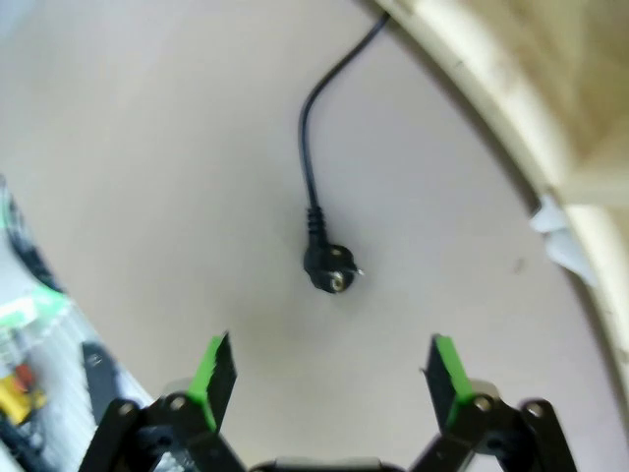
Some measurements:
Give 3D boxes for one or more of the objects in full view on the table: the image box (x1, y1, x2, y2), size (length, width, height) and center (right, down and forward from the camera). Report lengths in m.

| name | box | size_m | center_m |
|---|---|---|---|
| black power plug | [304, 206, 363, 294] | [0.062, 0.034, 0.039] | [0.006, 0.012, 0.275] |

